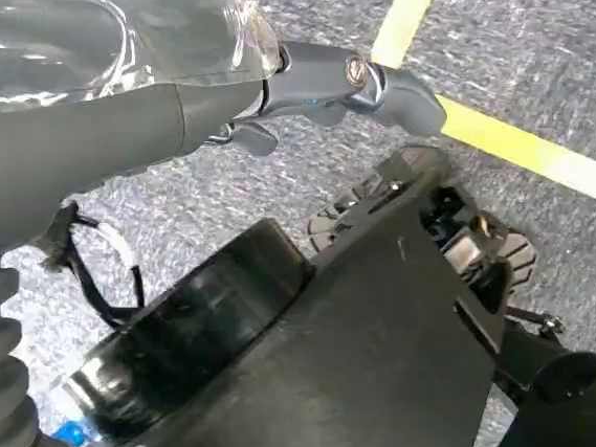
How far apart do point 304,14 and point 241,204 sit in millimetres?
116

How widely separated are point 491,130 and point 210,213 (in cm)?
17.6

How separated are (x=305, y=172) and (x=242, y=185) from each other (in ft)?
0.138

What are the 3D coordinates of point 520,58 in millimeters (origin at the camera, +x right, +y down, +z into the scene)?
(111, -83, 219)

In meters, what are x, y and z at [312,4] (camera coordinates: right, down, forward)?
(0.008, -0.115, 0.242)

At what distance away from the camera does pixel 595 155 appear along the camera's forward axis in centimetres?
22.3

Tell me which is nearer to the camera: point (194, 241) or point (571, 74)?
point (571, 74)

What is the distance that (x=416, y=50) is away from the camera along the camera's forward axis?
0.233 metres

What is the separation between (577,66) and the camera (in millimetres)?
213

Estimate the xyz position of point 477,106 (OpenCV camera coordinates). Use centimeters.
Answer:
(9.4, -6.2, 23.3)

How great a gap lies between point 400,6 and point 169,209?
18.6cm

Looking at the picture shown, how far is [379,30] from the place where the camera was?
0.773ft

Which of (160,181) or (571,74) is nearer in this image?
(571,74)

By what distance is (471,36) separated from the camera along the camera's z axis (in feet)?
0.733

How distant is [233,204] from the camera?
0.951 ft

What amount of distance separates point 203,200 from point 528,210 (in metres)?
0.196

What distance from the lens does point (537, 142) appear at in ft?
0.750

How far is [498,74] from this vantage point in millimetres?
225

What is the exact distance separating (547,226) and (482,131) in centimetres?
6.6

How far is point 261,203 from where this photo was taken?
28.3 centimetres
